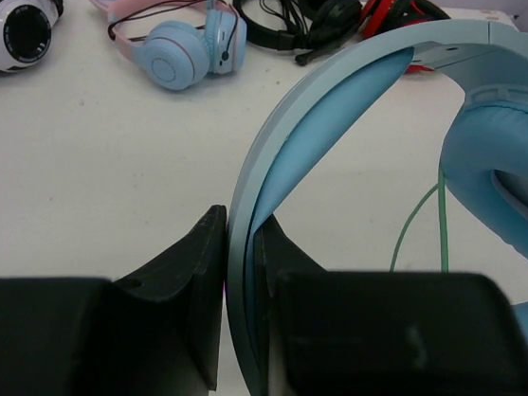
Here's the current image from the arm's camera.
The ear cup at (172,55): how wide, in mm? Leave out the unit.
79
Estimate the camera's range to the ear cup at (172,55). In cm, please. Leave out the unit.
42.6
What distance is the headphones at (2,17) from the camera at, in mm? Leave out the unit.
386
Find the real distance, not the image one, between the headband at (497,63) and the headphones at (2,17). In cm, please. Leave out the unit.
45.3
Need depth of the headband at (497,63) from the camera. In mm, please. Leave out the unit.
139
